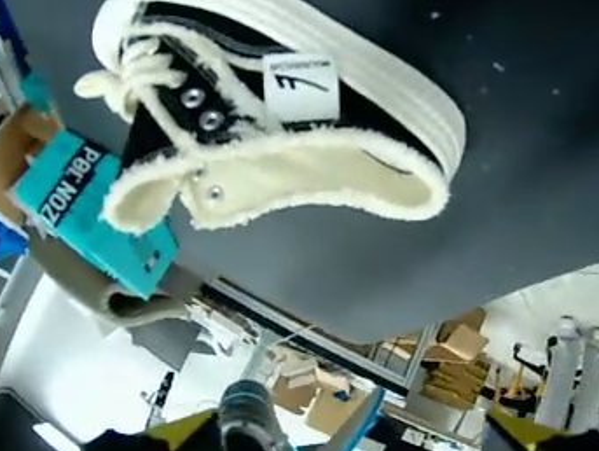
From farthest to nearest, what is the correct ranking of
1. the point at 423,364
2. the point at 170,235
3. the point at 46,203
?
the point at 423,364 → the point at 170,235 → the point at 46,203

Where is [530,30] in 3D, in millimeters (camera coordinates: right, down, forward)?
(98, -93, 124)

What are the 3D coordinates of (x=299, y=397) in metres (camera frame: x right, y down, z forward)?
(-0.015, 0.866, 1.716)

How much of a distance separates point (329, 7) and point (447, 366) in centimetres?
305.7

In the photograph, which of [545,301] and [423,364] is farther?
[423,364]

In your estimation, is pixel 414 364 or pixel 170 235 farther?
pixel 414 364

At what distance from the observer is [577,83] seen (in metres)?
0.13

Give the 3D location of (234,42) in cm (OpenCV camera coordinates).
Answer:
(-3.5, -9.5, 17.1)

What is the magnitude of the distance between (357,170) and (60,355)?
400.2cm

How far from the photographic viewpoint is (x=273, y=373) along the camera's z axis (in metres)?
1.69

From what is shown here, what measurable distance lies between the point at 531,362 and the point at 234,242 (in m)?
2.54

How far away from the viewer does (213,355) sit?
303.6 centimetres

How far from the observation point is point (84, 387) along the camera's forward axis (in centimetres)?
293.3

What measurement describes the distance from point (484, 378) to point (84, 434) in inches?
152.34

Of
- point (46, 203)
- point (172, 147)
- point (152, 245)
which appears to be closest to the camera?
point (172, 147)

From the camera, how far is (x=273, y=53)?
6.63 inches

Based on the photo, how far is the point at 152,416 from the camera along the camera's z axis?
5.309ft

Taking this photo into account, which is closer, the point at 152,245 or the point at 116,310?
the point at 152,245

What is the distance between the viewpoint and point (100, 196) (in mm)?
508

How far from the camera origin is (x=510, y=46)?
0.449ft

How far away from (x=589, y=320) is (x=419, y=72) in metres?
1.97

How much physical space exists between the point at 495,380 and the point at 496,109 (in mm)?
3298

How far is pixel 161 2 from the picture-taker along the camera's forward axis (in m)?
0.17
